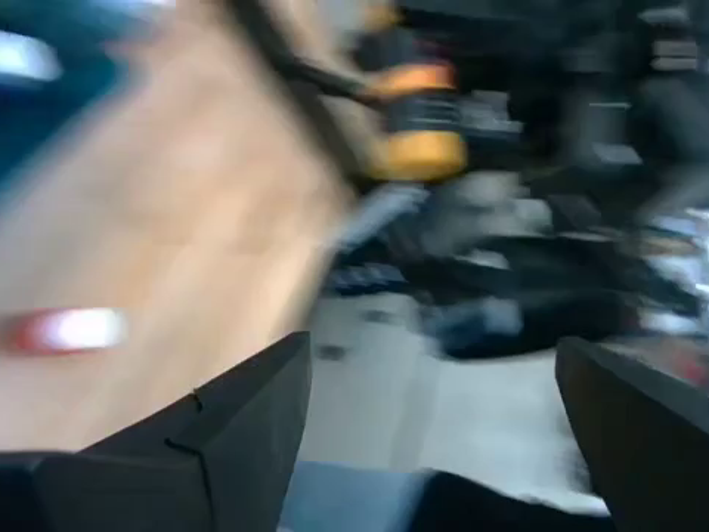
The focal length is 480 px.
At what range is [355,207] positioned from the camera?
0.743 m

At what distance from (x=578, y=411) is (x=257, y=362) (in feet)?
0.211

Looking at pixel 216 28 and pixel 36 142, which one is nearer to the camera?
pixel 36 142

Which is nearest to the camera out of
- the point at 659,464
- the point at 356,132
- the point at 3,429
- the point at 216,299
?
the point at 659,464

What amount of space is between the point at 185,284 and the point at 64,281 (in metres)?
0.111

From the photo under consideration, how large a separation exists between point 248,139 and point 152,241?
0.186 metres

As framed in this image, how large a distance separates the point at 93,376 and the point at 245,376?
0.391 meters

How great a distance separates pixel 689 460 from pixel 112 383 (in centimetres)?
44.8

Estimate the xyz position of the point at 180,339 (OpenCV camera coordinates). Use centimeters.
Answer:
(-16.9, 7.2, 48.2)

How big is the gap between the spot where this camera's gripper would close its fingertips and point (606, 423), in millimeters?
38

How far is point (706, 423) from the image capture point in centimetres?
6.2

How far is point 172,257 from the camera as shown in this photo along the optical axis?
488mm

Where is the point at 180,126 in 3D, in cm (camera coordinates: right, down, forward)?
(-18.0, -14.6, 51.5)

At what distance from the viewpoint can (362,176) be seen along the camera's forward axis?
0.740 metres

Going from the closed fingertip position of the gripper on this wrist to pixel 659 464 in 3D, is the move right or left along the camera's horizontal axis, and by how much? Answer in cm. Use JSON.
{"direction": "right", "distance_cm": 2.8}

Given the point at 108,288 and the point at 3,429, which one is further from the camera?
the point at 108,288

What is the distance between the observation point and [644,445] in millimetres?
72

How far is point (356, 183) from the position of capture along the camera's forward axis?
747 millimetres

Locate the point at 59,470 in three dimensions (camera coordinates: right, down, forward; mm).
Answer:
(-23, 16, 39)

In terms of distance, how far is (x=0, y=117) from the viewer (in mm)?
387

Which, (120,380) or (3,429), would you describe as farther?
(120,380)

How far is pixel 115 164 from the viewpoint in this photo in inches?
17.89

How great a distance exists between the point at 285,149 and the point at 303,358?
569 millimetres

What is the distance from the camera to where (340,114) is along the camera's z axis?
2.320ft

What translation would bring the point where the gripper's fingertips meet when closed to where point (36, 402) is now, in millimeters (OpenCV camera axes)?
(-259, 83, 270)

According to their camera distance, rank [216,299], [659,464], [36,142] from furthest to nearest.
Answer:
[216,299], [36,142], [659,464]

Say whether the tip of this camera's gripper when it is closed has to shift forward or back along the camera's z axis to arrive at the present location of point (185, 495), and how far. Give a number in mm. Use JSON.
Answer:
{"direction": "back", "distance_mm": 51}
